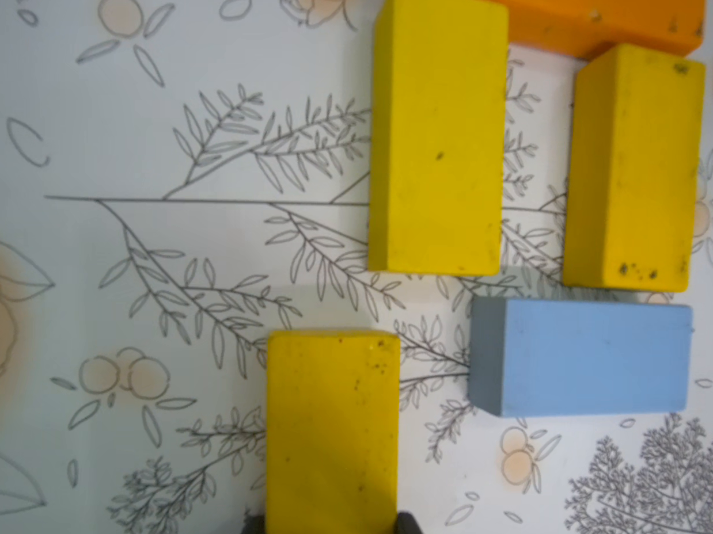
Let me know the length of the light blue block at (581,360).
I'd guess 6 centimetres.
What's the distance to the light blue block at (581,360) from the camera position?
It's roughly 10 centimetres from the lens.
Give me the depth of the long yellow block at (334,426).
Its depth is about 8 centimetres.
